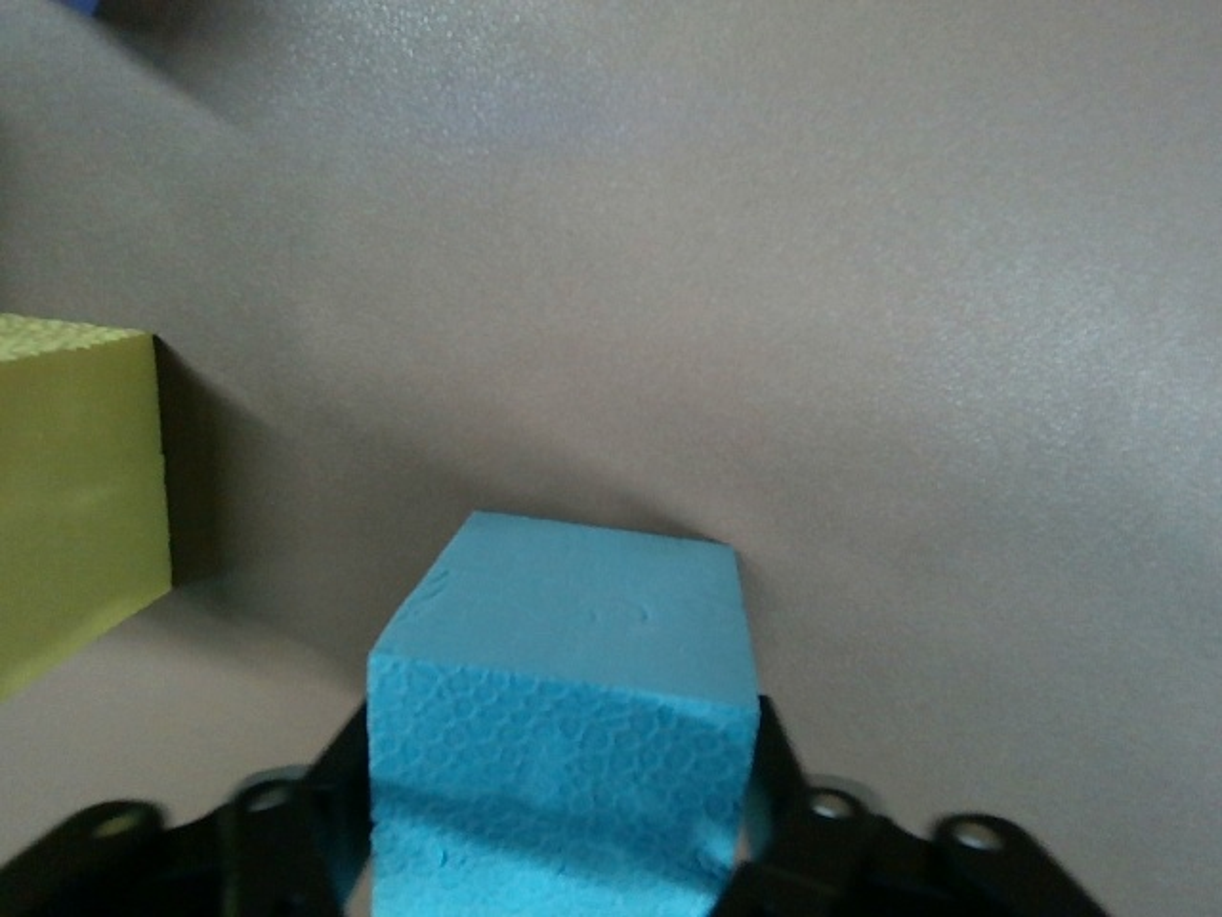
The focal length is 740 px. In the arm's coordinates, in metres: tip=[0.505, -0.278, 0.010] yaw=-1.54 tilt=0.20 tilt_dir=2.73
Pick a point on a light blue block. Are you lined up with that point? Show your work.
Light blue block: at (558, 734)
Where the gripper would land: (580, 704)
Offset right in the image ≈ 0.006 m (measured in the arm's xy plane; from this camera angle, the point appears left of the landing spot)
Offset up in the image ≈ 0.036 m (measured in the arm's xy plane; from this camera angle, the point appears below the landing spot)
Image right, in the arm's axes = (cos(yaw), sin(yaw)) = (cos(-1.54), sin(-1.54)) = (0.031, -1.000)
Image up, in the arm's axes = (-sin(yaw), cos(yaw)) = (1.000, 0.031)
Move = offset right × image right + offset up × image up = 0.006 × (0.031, -1.000) + 0.036 × (1.000, 0.031) = (0.036, -0.005) m
Target = tip + move = (0.505, -0.278) + (0.036, -0.005) = (0.541, -0.283) m
Length of the move = √(0.036² + (-0.005)²) = 0.036 m
Lined up (within 0.02 m)? 0.036 ≥ 0.02, so no
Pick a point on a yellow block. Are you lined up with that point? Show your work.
Yellow block: at (65, 488)
Where the gripper would land: (580, 704)
Offset right in the image ≈ -0.096 m
Offset up in the image ≈ 0.063 m
Image right, in the arm's axes = (cos(yaw), sin(yaw)) = (cos(-1.54), sin(-1.54)) = (0.031, -1.000)
Image up, in the arm's axes = (-sin(yaw), cos(yaw)) = (1.000, 0.031)
Move = offset right × image right + offset up × image up = -0.096 × (0.031, -1.000) + 0.063 × (1.000, 0.031) = (0.060, 0.098) m
Target = tip + move = (0.505, -0.278) + (0.060, 0.098) = (0.565, -0.180) m
Length of the move = √(0.060² + 0.098²) = 0.115 m
Lined up (within 0.02 m)? 0.115 ≥ 0.02, so no
